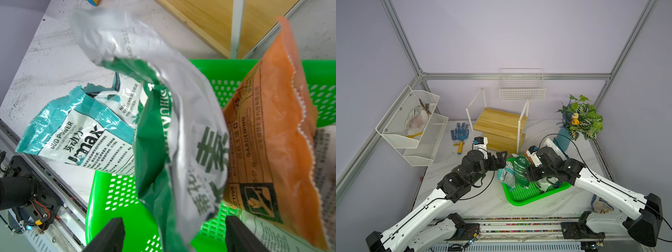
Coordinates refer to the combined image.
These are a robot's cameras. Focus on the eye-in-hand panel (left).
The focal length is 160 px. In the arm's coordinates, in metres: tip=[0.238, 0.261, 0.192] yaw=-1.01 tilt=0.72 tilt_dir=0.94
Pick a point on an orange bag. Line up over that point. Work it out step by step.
Orange bag: at (272, 144)
Going straight down, the gripper lands at: (205, 190)
Gap right in the image ≈ 0.062 m
Gap up in the image ≈ 0.046 m
Image right, in the arm's axes = (cos(yaw), sin(yaw)) = (cos(-1.01), sin(-1.01)) = (0.532, -0.847)
Image up, in the arm's axes = (-sin(yaw), cos(yaw)) = (0.847, 0.532)
Move = gap right × image right + gap up × image up = 0.062 × (0.532, -0.847) + 0.046 × (0.847, 0.532) = (0.072, -0.028) m
Goal = tip + move = (0.238, 0.261) + (0.072, -0.028) = (0.310, 0.233) m
Distance to move = √(0.072² + (-0.028)²) = 0.077 m
Lined up before moving (within 0.02 m)? 0.077 ≥ 0.02, so no
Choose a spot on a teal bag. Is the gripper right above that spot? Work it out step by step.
Teal bag: at (80, 137)
Going straight down, the gripper lands at: (205, 190)
Gap right in the image ≈ -0.100 m
Gap up in the image ≈ 0.058 m
Image right, in the arm's axes = (cos(yaw), sin(yaw)) = (cos(-1.01), sin(-1.01)) = (0.532, -0.847)
Image up, in the arm's axes = (-sin(yaw), cos(yaw)) = (0.847, 0.532)
Move = gap right × image right + gap up × image up = -0.100 × (0.532, -0.847) + 0.058 × (0.847, 0.532) = (-0.004, 0.116) m
Goal = tip + move = (0.238, 0.261) + (-0.004, 0.116) = (0.234, 0.377) m
Distance to move = √((-0.004)² + 0.116²) = 0.116 m
Lined up (within 0.02 m)? 0.116 ≥ 0.02, so no
